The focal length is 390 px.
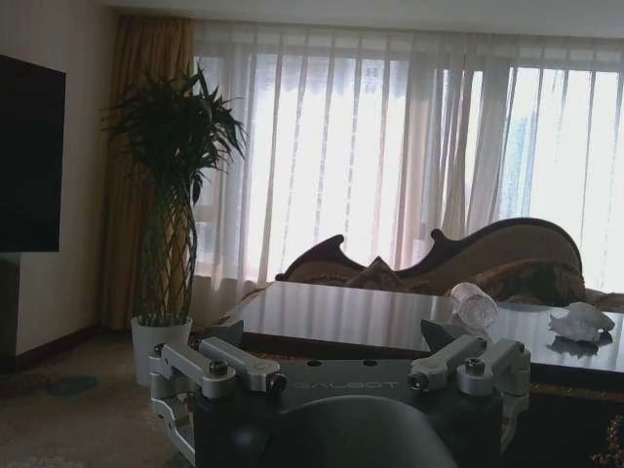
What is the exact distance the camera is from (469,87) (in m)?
2.67

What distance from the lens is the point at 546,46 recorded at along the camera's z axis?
264.4 centimetres

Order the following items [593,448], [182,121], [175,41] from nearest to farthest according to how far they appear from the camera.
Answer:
[593,448]
[182,121]
[175,41]

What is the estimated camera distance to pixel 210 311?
2.87 meters

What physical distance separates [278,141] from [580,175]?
2.13m

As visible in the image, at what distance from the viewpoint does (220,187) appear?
2825 millimetres

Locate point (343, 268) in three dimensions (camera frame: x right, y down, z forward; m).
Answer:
(0.168, 0.168, 2.156)

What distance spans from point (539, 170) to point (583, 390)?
101.81 inches

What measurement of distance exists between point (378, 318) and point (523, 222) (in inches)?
70.37

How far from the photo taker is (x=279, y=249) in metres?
2.80

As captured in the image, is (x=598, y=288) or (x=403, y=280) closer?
(x=403, y=280)

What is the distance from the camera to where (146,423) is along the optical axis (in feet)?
5.59

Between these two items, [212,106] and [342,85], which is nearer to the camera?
[212,106]

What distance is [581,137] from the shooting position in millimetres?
2651

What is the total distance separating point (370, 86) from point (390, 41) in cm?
33.6

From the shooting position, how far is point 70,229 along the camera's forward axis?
242.1 centimetres

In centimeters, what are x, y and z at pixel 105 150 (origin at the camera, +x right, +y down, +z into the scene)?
(-145.2, -61.5, 267.1)
